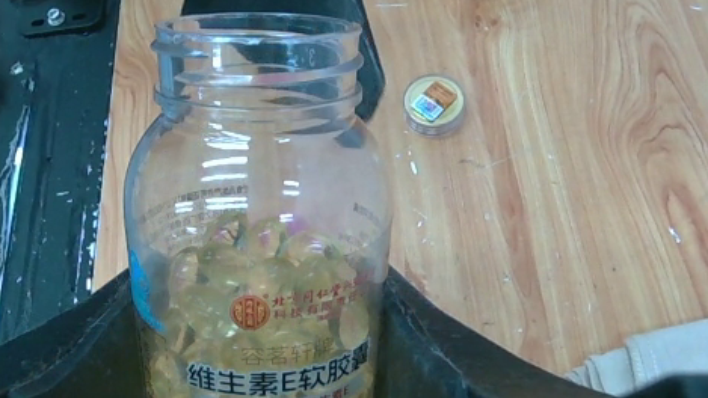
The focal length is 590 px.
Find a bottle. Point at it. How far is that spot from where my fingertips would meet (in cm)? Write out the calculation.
Where the fingertips would meet: pixel (264, 275), depth ≈ 14.9 cm
Bottle: pixel (258, 208), depth ≈ 8.9 cm
Forward = object depth - fingertip depth = 8.9 - 14.9 = -6.0 cm
Right of the fingertips ≈ 0.2 cm
Down from the fingertips ≈ -1.8 cm
Straight-line distance = √(forward² + right² + down²) = √((-6.0)² + 0.2² + (-1.8)²) = 6.3 cm
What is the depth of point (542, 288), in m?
0.332
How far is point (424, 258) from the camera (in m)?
0.350
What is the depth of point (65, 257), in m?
0.388
